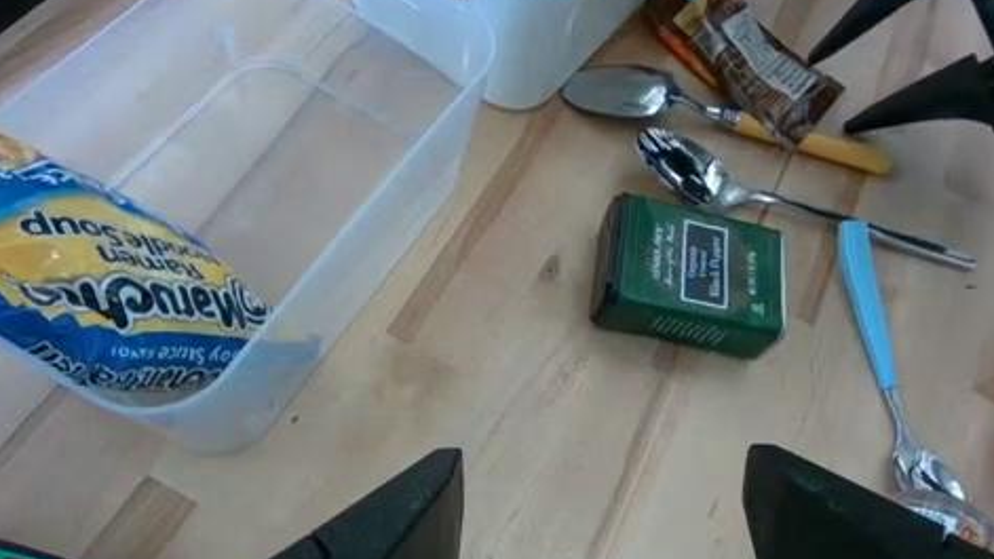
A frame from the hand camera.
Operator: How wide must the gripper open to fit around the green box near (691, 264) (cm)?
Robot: 8.5cm
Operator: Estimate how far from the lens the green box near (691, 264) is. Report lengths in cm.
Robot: 30.3cm
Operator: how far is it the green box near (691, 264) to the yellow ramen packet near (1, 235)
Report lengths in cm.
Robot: 24.3cm
